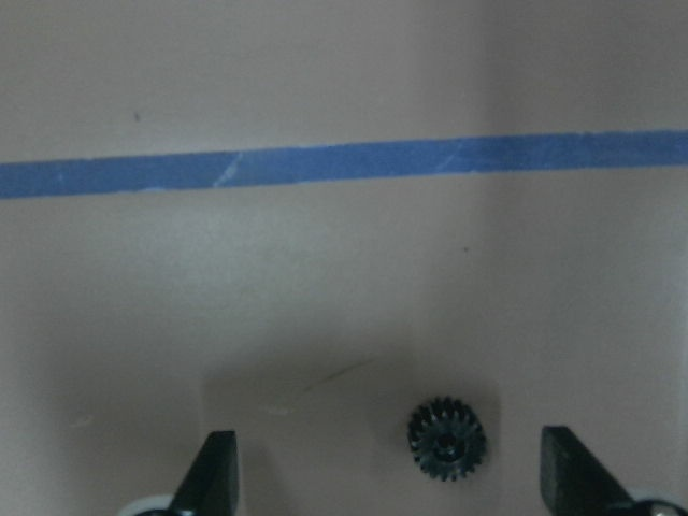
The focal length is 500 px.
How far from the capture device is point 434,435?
147 millimetres

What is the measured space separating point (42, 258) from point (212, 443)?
71 millimetres

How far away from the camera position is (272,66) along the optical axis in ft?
0.44

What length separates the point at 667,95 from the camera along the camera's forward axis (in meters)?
0.14

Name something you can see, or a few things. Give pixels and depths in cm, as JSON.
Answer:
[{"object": "bearing gear", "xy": [445, 438], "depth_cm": 14.7}]

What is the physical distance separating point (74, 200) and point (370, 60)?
0.09 m

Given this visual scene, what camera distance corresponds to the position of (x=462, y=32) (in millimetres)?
132

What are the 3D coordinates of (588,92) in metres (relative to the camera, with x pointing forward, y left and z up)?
(0.135, -0.065, 0.045)

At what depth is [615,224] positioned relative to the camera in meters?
0.14

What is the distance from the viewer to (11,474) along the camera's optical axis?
0.15 meters

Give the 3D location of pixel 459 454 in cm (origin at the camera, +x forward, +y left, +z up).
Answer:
(14.8, -3.3, -5.9)

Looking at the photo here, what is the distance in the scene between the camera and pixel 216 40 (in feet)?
0.43

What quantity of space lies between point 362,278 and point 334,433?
0.05 m

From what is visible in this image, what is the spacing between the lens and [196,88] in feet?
0.44

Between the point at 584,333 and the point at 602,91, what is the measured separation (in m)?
0.07
